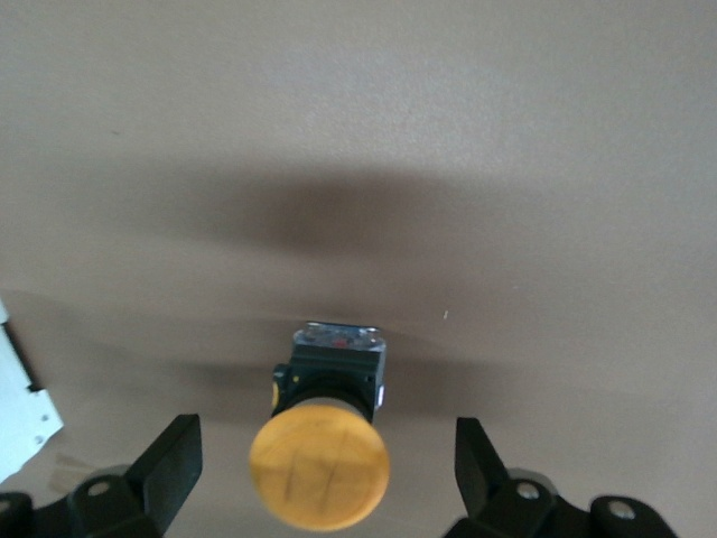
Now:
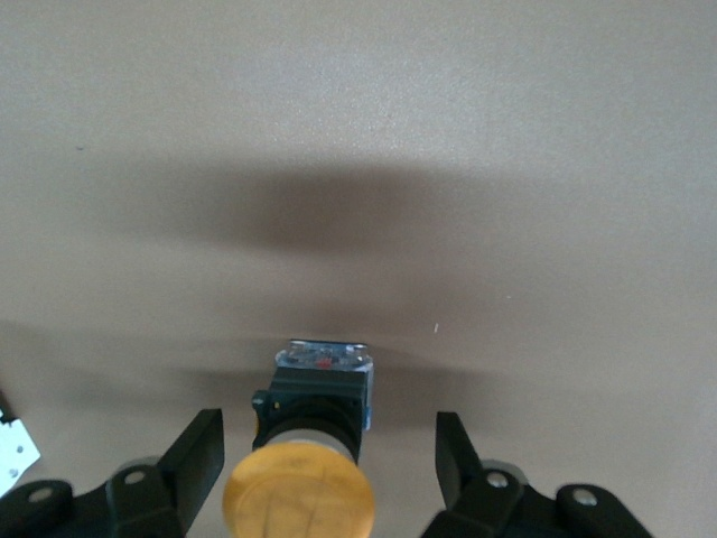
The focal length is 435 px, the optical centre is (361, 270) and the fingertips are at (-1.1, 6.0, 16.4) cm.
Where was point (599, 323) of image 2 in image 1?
[601, 315]
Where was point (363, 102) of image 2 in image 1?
[385, 98]
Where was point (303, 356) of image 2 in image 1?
[319, 336]
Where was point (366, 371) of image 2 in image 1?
[380, 351]
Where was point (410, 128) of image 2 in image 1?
[429, 124]
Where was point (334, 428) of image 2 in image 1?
[350, 398]
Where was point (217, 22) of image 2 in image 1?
[251, 18]
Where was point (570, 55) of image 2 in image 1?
[582, 60]
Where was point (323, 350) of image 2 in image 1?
[338, 331]
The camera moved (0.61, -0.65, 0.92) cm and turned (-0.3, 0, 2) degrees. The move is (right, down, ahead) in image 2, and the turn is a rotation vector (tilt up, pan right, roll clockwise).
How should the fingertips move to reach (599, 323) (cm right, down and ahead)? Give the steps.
Same point in image 1: (601, 315)
Lens distortion: small
Without the rotation = (601, 315) rotated by (0.3, 0, -2) degrees = (602, 304)
Shift in y = 304 - 323 = -19 px
Pixels from centre = 304 - 270 = 34 px
Depth = (focal length × move down - pixels from centre × move ahead) / shift = (435 × (-0.65) - 34 × 0.92) / (-19) = (-282.75 - 31.28) / (-19) = -314.03 / (-19) = 16.5 cm
Right of the camera = (x - centre x) × depth / focal length = (599 - 361) × 16.5 / 435 = 9.0 cm
Down from the camera = (y - centre y) × depth / focal length = (323 - 270) × 16.5 / 435 = 2.0 cm
From the fingertips = (right, down, depth) - fingertips = (9.0, 2.0, 16.5) - (-1.1, 6.0, 16.4) = (10.1, -4.0, 0.1) cm
Between the fingers? no
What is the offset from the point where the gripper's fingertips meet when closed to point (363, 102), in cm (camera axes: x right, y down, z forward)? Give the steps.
Same point in image 1: (385, 98)
Lens distortion: small
Without the rotation = (385, 98) rotated by (0.3, 0, -2) degrees = (379, 95)
Shift in x = 379 - 363 = 16 px
Pixels from centre = 379 - 361 = 18 px
Depth = (focal length × move right - pixels from centre × move ahead) / shift = (435 × 0.61 - 18 × 0.92) / 16 = (265.35 - 16.56) / 16 = 248.79 / 16 = 15.5 cm
Right of the camera = (x - centre x) × depth / focal length = (363 - 361) × 15.5 / 435 = 0.1 cm
Down from the camera = (y - centre y) × depth / focal length = (102 - 270) × 15.5 / 435 = -6.0 cm
From the fingertips = (right, down, depth) - fingertips = (0.1, -6.0, 15.5) - (-1.1, 6.0, 16.4) = (1.2, -12.0, -0.9) cm
Between the fingers? no
